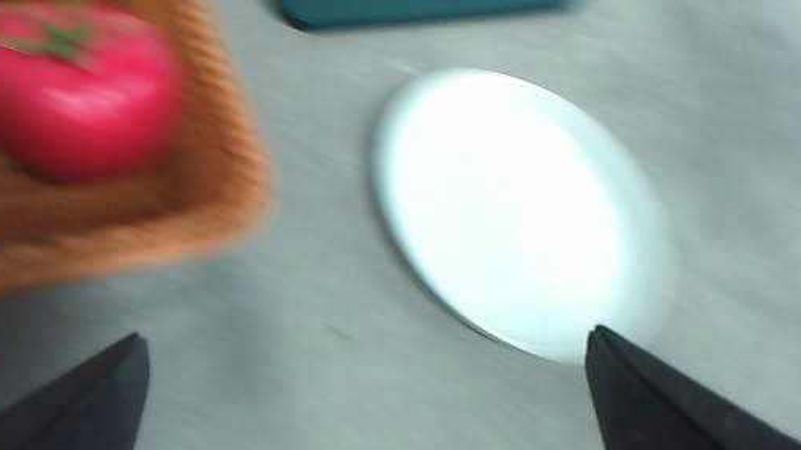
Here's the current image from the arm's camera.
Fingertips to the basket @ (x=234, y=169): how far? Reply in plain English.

The gap is 8.1 inches.

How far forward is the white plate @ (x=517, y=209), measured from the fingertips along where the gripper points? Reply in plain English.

That'd be 11.8 inches.

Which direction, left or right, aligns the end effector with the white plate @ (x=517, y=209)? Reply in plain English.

Going by the photo, right.

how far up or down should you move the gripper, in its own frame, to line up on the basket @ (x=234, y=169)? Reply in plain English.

Move 1.4 inches down.

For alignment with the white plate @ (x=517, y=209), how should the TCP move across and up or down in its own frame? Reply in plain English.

Go 3.5 inches right and 4.0 inches down.

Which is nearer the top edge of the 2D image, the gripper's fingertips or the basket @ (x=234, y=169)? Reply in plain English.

The basket @ (x=234, y=169) is nearer the top of the 2D image than the gripper's fingertips.

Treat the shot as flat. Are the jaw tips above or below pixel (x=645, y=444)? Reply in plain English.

The jaw tips appear above pixel (x=645, y=444) in the shot.

